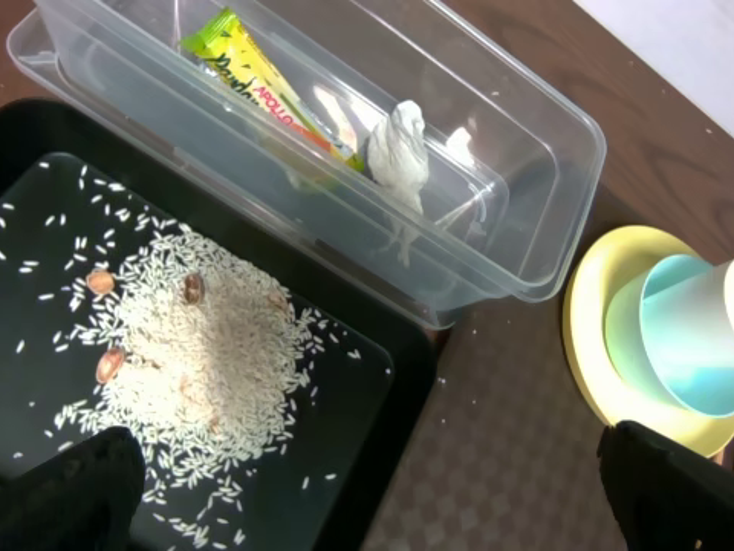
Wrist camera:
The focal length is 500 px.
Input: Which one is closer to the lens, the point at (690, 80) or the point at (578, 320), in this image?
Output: the point at (578, 320)
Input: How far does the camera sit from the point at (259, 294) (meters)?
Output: approximately 0.303 meters
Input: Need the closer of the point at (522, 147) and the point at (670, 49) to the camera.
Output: the point at (522, 147)
